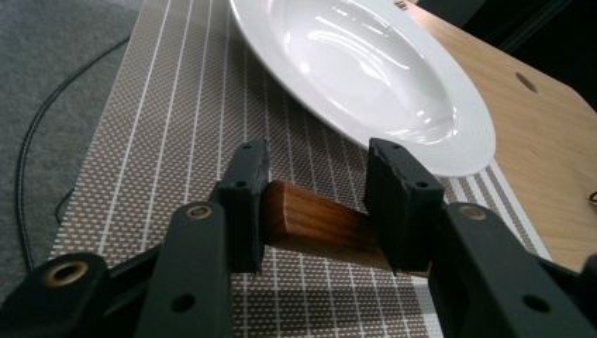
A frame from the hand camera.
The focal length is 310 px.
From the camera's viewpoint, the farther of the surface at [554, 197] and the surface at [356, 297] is the surface at [554, 197].
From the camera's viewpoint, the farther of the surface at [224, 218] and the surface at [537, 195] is the surface at [537, 195].
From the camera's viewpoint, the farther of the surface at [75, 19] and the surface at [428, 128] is the surface at [75, 19].
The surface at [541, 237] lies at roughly 9 inches from the camera.
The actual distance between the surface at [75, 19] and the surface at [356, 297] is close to 49 inches.
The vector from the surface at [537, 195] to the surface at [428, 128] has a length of 6 inches.
